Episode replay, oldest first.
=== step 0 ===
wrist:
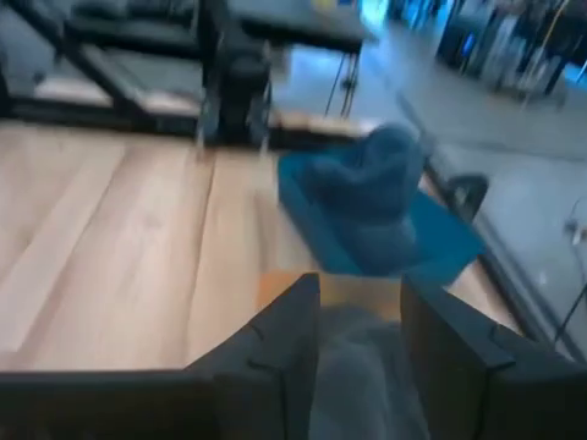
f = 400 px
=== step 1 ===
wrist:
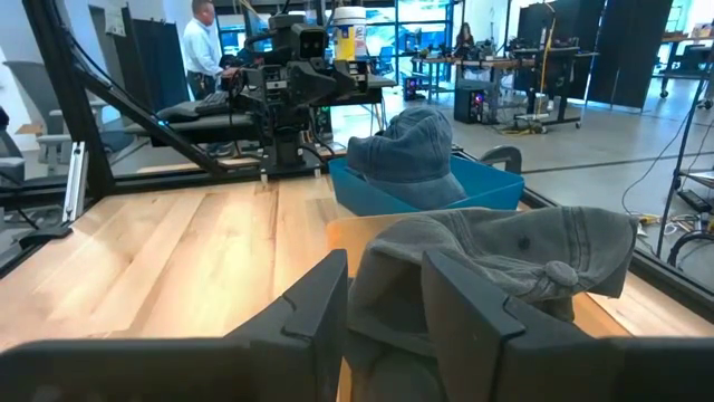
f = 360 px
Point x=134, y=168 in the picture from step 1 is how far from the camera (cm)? Somewhere near 80.2 cm.
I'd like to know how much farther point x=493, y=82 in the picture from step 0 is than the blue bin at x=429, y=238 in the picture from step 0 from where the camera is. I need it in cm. Depth difference is 360.6 cm.
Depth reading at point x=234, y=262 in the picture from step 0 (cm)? Its depth is about 48.7 cm.
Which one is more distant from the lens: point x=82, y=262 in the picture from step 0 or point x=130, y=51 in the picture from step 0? It's point x=130, y=51 in the picture from step 0.
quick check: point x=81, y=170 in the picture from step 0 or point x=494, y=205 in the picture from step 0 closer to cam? Point x=81, y=170 in the picture from step 0, by the look of it.
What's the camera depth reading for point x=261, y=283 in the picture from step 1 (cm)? Estimated at 40.7 cm.
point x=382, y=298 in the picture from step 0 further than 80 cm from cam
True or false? False
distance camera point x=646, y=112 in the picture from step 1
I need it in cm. That's 485.1 cm.
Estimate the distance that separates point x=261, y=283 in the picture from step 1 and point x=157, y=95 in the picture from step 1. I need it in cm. The distance is about 367.6 cm.
